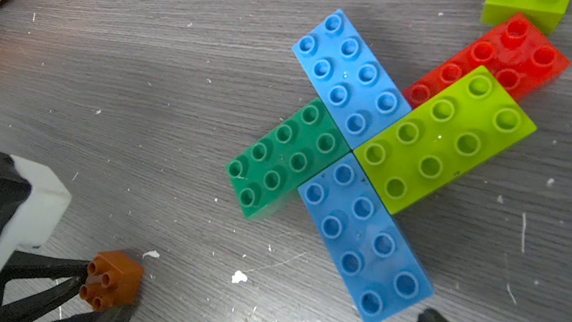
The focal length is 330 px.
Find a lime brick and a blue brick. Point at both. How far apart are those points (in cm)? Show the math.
Lime brick: at (473, 120), depth ≈ 13.4 cm
Blue brick: at (382, 274), depth ≈ 13.6 cm
Gap in the image plane ≈ 7.0 cm
Depth gap = 13.6 - 13.4 = 0.2 cm
Straight-line distance = √(gap in the image plane² + depth gap²) = √(7.0² + 0.2²) = 7.0 cm
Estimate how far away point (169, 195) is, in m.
0.244
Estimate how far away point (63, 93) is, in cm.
33.0
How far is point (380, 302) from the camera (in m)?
0.133
